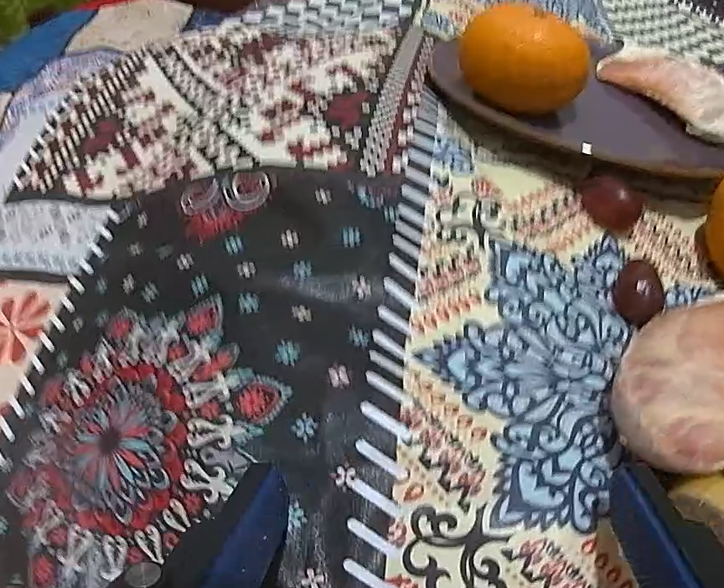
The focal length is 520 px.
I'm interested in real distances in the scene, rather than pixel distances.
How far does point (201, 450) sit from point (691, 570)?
0.120 m

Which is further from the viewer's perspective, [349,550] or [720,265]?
[720,265]

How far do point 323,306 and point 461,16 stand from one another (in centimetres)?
33.2

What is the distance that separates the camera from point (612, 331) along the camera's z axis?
162 mm

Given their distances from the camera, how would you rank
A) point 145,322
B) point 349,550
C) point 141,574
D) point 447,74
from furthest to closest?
point 447,74 > point 145,322 > point 349,550 > point 141,574

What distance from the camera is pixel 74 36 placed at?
0.723 meters

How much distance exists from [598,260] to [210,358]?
0.147 meters

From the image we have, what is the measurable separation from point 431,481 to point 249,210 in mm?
125

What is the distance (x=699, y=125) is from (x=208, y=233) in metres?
0.258

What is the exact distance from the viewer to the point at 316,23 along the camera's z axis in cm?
38.7

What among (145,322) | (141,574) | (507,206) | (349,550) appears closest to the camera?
(141,574)

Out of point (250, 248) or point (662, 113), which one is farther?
point (662, 113)

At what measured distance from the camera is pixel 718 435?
0.098 m

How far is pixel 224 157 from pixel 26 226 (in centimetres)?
11.7

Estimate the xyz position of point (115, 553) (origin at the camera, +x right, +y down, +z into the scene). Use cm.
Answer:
(-7.1, 6.8, 11.7)

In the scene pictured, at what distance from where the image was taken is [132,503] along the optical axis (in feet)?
0.407

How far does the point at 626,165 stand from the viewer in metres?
0.188

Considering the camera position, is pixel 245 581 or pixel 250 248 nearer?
pixel 245 581

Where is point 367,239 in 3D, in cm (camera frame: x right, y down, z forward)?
(0.2, -1.9, 18.0)

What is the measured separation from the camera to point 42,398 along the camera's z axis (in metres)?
0.161

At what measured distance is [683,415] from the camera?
10.6 centimetres

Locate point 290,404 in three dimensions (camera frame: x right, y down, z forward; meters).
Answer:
(-0.020, 0.030, 0.137)

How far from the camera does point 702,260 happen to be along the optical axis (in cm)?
18.9
